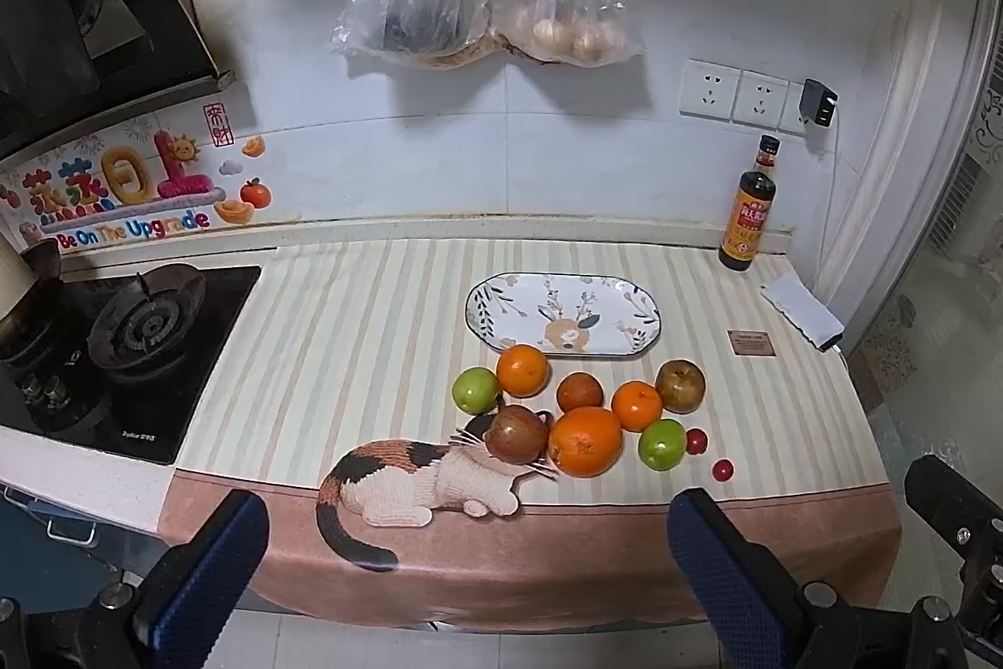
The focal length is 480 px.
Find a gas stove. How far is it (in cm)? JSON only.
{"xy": [137, 351], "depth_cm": 66.3}
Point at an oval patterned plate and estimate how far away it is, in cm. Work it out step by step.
Position in the image: (564, 315)
Edges: (464, 309), (662, 321)
Apparent size = √((662 - 464)² + (321 - 309)²) = 198 px
True size ≈ 28.3 cm
Distance from the camera = focal length × true size / apparent size = 480 × 28.3 / 198 = 68.6 cm
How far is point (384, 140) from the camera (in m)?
0.696
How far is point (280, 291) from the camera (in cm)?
76.5
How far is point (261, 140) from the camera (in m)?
0.693
